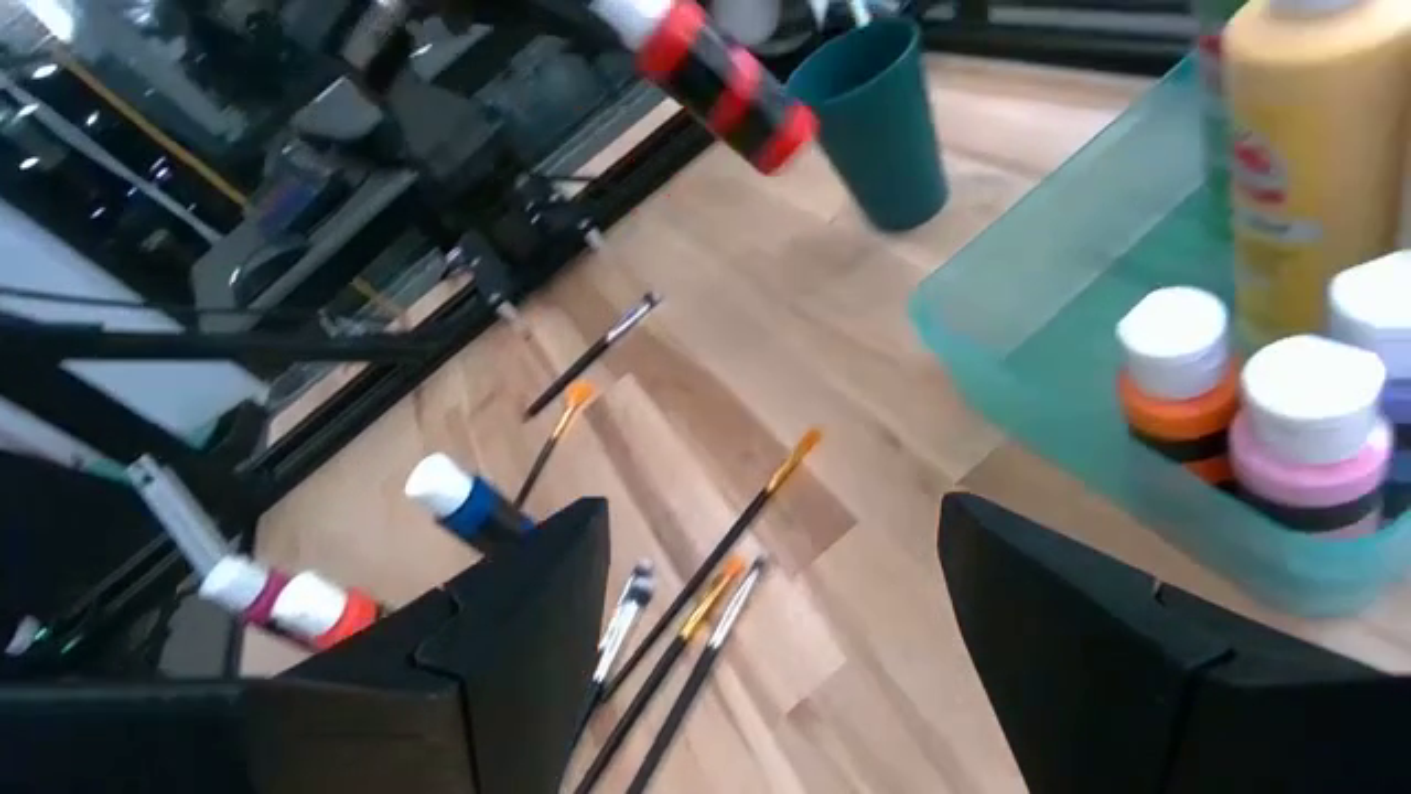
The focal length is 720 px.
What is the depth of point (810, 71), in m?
0.439
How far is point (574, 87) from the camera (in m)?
3.376
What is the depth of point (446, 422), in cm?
60.5
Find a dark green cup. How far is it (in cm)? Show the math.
Position in the image: (905, 179)
Endpoints: (829, 160), (926, 102)
Size in pixels = √((926 - 829)² + (160 - 102)²) = 113 px
Actual size ≈ 6.2 cm
Distance = focal length × actual size / size in pixels = 720 × 6.2 / 113 = 39.5 cm
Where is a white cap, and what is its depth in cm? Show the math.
Position in the image: (1173, 329)
Endpoints: (1171, 287), (1171, 398)
Size in pixels = 398 - 287 = 111 px
Actual size ≈ 3.3 cm
Distance = focal length × actual size / size in pixels = 720 × 3.3 / 111 = 21.4 cm
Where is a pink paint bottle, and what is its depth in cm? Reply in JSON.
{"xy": [1310, 431], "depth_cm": 17.3}
